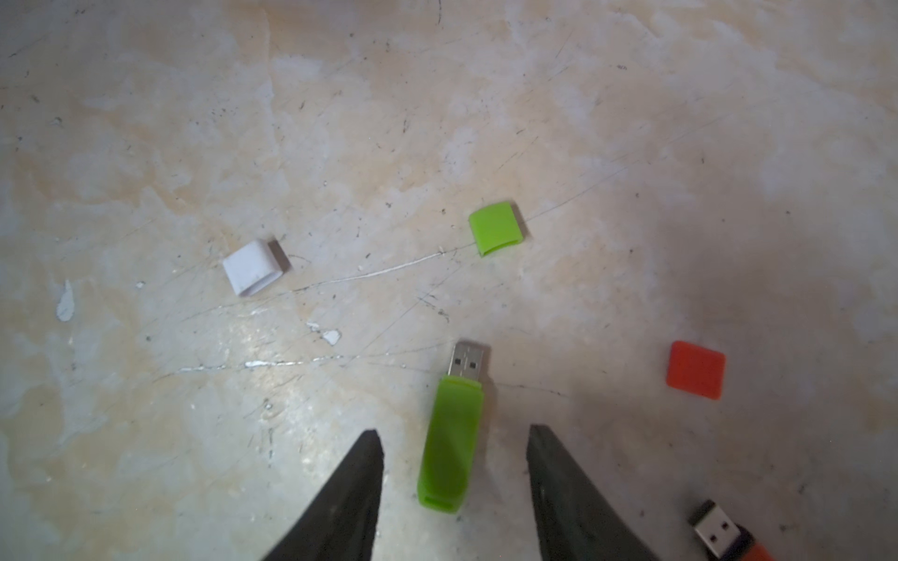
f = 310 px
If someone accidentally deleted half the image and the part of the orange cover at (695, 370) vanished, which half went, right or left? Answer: right
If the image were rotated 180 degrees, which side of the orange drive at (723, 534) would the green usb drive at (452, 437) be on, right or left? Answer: right
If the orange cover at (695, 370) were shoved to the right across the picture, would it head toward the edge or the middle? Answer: the edge
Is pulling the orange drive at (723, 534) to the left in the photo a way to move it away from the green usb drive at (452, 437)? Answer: no
